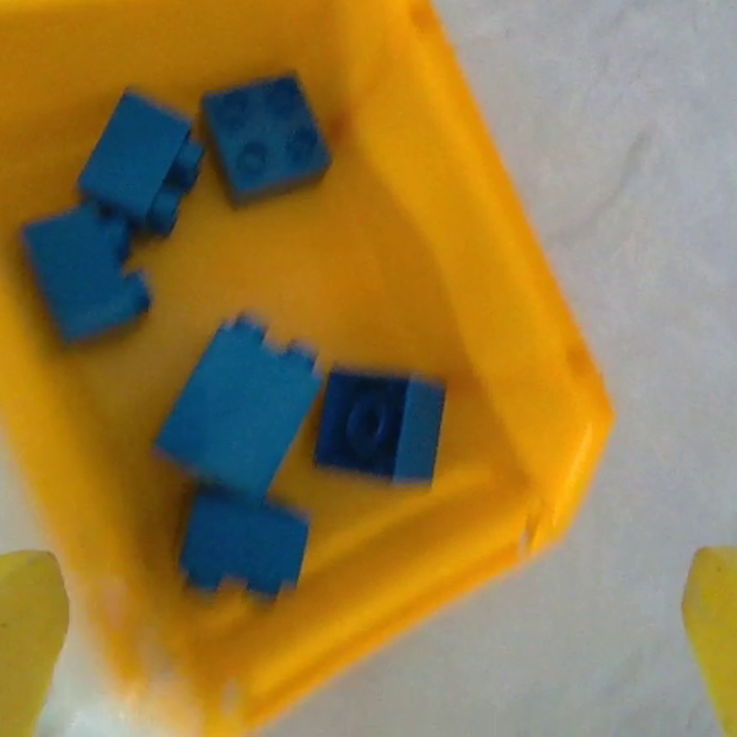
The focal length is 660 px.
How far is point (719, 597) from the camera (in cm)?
8.5
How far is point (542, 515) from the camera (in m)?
0.187
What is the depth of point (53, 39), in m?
0.143
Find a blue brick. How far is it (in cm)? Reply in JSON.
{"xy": [270, 147], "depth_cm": 19.7}
